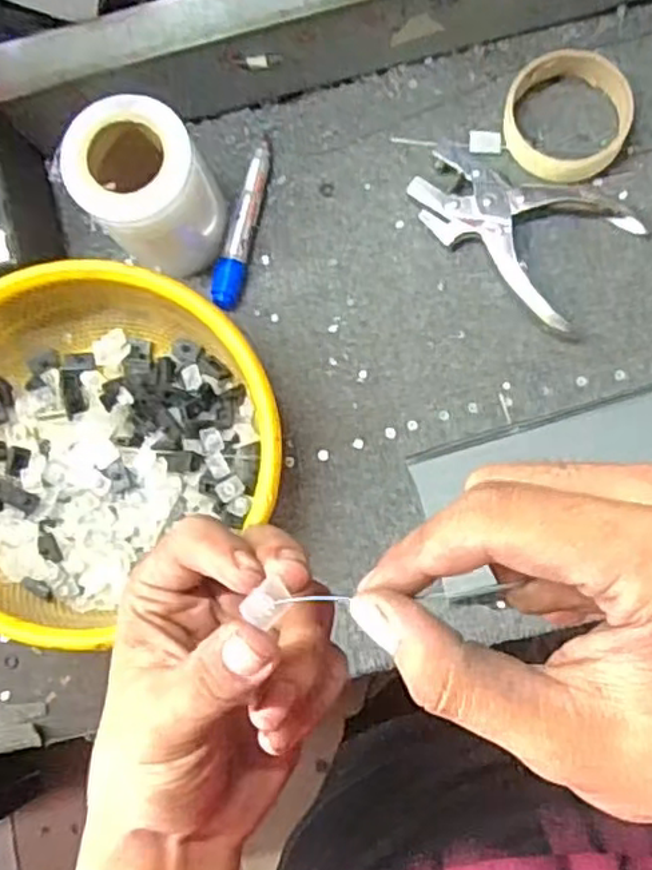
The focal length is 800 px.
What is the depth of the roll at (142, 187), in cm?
52.4
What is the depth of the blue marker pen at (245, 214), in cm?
56.7
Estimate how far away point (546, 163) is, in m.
0.539
